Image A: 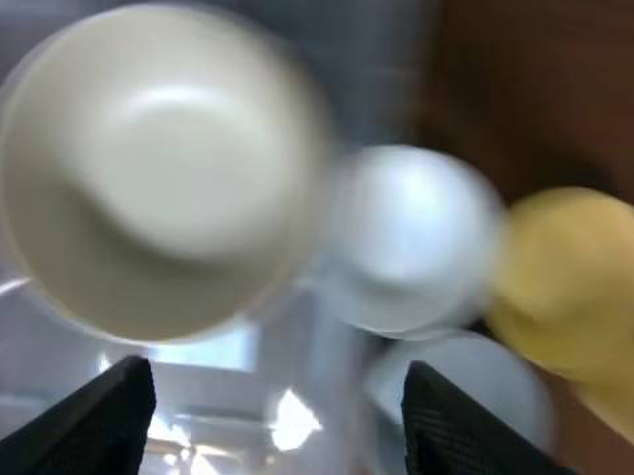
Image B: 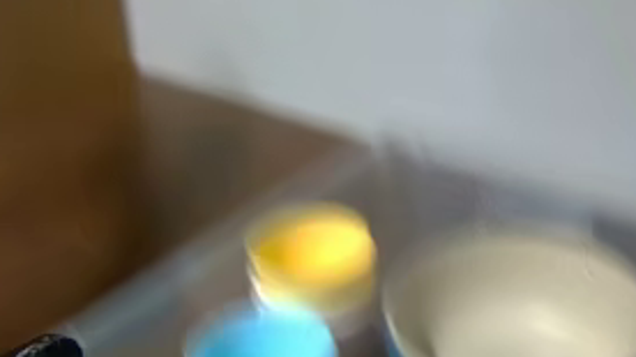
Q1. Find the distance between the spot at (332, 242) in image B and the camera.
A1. 49.3 centimeters

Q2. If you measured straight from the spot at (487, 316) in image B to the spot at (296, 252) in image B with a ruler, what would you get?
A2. 15.2 centimeters

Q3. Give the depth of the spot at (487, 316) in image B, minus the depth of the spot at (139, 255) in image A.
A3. 26.5 centimeters

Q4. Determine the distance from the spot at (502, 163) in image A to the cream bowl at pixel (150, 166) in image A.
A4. 25.5 centimeters

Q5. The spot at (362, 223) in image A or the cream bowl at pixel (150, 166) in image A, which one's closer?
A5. The cream bowl at pixel (150, 166) in image A

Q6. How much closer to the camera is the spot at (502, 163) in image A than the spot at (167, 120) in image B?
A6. 70.5 centimeters

